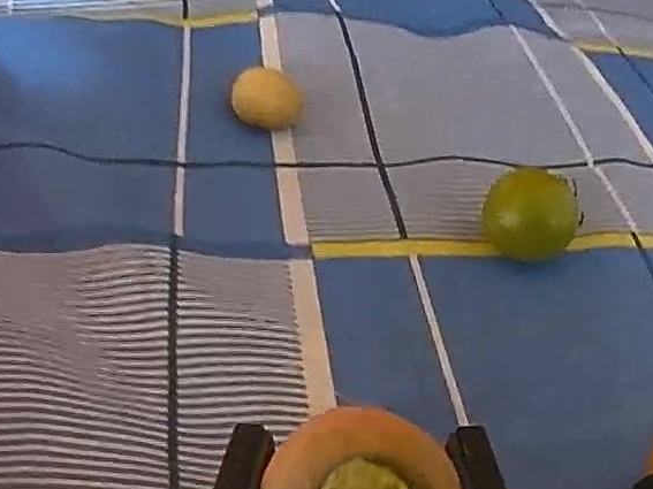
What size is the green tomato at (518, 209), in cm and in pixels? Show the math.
True size ≈ 3.3 cm
Opposite edges: (485, 197), (575, 232)
Size in pixels = √((575 − 485)² + (232 − 197)²) = 97 px
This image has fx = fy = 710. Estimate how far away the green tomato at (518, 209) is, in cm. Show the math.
Depth = focal length × true size ÷ size in pixels = 710 × 3.3 ÷ 97 = 24.2 cm
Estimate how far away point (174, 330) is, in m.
0.200
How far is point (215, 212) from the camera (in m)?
0.240
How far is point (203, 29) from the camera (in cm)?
31.6
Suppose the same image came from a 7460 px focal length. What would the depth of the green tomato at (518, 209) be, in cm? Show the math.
Depth = focal length × true size ÷ size in pixels = 7460 × 3.3 ÷ 97 = 253.8 cm
